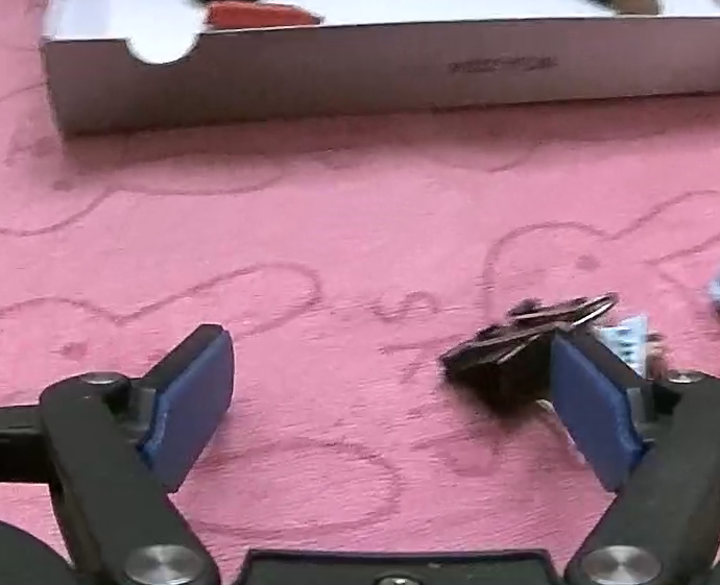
Checking: how far is the surface at x=384, y=159 from my camera right now? In mm, please. A rough figure will do.
241 millimetres
What depth does the camera see the surface at x=38, y=27 at? In mm, please. A rough figure will do.
291 millimetres
Tell me the depth offset from the surface at x=293, y=388 to the surface at x=148, y=77. In mm, please. A rough figure will do.
46 millimetres
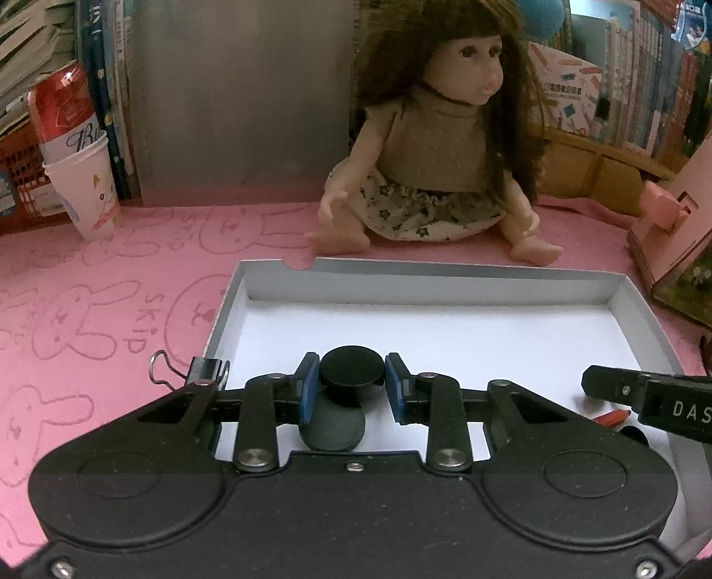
Checking: how far is the surface at x=489, y=401 from my camera right now? In mm, please. A rough figure will do.
90 millimetres
What depth does the camera see the surface at x=136, y=356 at? In mm, please. A rough figure will do.
177 millimetres
Tell me the depth offset from the surface at x=159, y=351 to the surface at x=233, y=16. In mm, please. A rough figure will do.
43 millimetres
